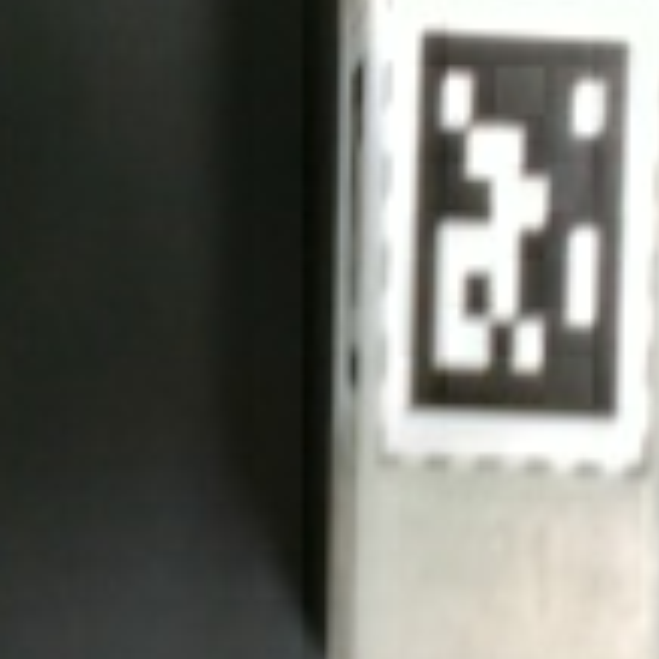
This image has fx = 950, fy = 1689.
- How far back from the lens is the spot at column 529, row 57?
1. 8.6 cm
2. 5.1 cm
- 1
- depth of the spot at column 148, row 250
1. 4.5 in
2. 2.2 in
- 1
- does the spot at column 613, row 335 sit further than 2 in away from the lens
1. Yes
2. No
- 1
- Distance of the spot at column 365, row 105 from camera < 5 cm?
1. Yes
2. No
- 2
